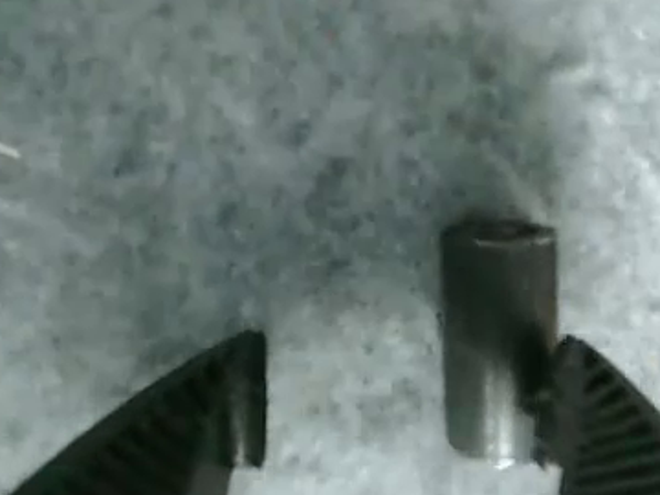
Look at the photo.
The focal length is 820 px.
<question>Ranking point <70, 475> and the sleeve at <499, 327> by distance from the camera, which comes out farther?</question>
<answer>sleeve at <499, 327></answer>
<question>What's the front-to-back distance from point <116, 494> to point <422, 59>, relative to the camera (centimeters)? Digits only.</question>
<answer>3.1</answer>
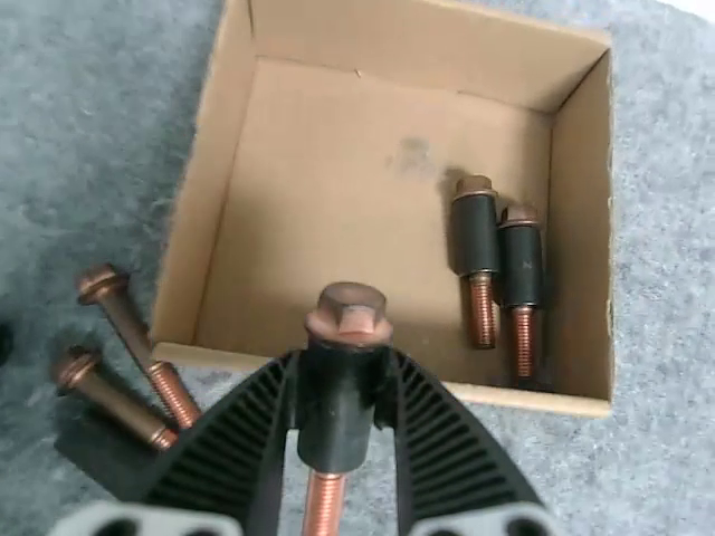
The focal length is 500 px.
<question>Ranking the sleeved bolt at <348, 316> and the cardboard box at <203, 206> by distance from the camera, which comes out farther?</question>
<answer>cardboard box</answer>
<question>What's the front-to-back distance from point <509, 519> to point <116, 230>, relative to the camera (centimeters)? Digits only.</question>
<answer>14.3</answer>
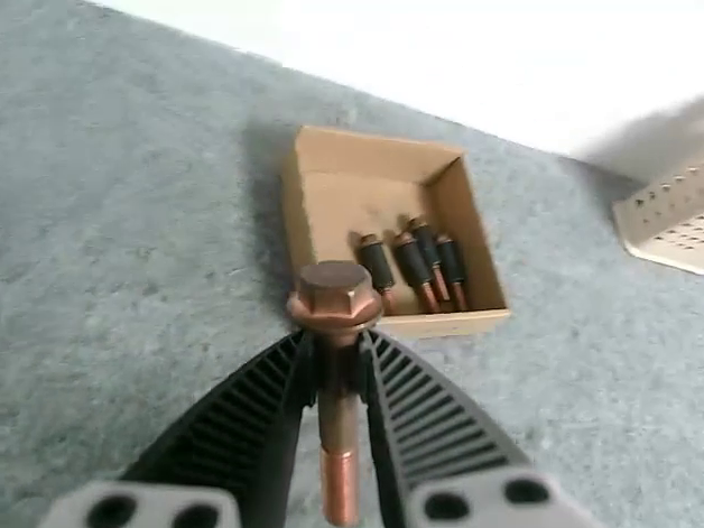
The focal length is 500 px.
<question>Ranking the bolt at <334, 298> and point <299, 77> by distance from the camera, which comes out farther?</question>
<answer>point <299, 77></answer>
